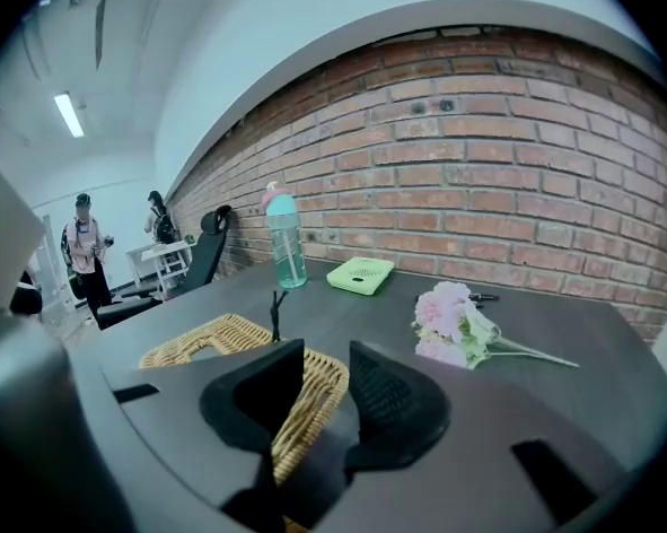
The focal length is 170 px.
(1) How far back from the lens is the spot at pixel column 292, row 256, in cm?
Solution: ~43.5 cm
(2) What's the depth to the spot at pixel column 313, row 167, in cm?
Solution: ~53.4 cm
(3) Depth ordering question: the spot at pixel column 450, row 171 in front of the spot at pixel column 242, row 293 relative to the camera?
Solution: yes
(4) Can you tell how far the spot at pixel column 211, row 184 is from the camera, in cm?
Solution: ~100.9 cm
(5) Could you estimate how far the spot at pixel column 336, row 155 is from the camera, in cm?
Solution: ~47.3 cm
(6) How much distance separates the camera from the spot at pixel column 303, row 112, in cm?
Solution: ~47.0 cm
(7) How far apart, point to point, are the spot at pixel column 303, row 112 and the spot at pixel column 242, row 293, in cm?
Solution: ~64.0 cm
